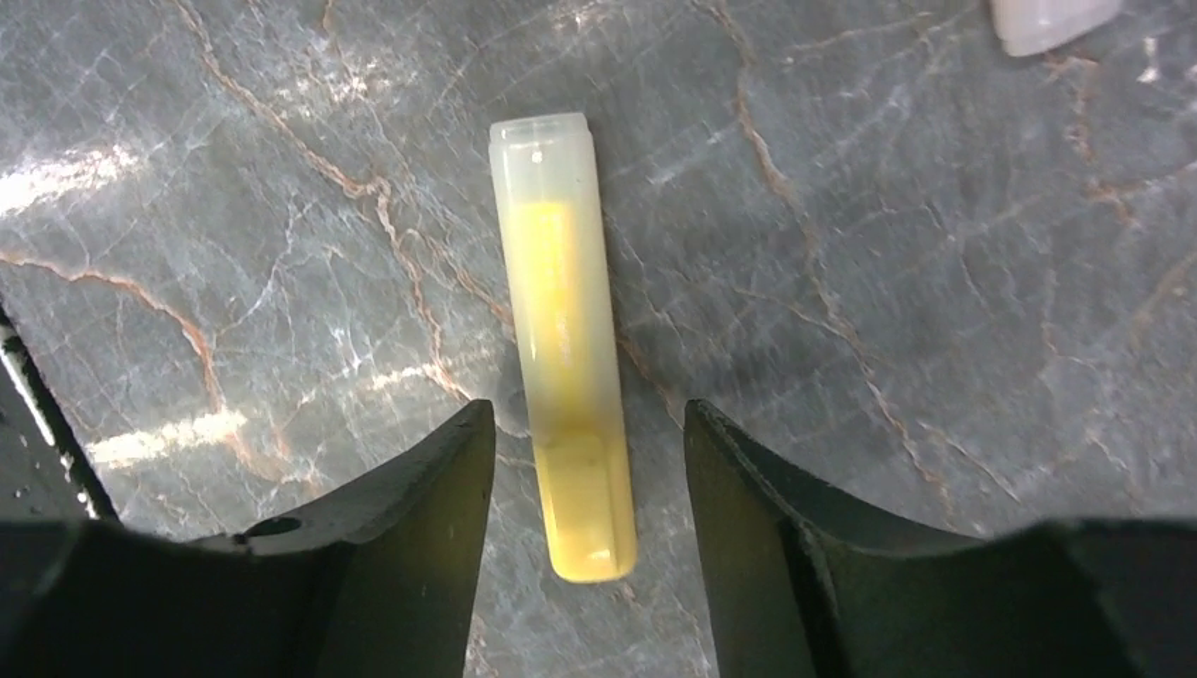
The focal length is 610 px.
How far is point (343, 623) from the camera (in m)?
0.059
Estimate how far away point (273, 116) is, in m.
0.146
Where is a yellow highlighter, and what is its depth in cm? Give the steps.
Location: (565, 355)
Opposite edges: (537, 116), (592, 583)
Span in pixels = sqrt((592 - 537)^2 + (583 - 116)^2) = 470 px
Physical span: about 11.8 cm
Distance from the camera = focal length * physical span / span in pixels = 610 * 11.8 / 470 = 15.3 cm
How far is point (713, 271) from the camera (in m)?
0.150
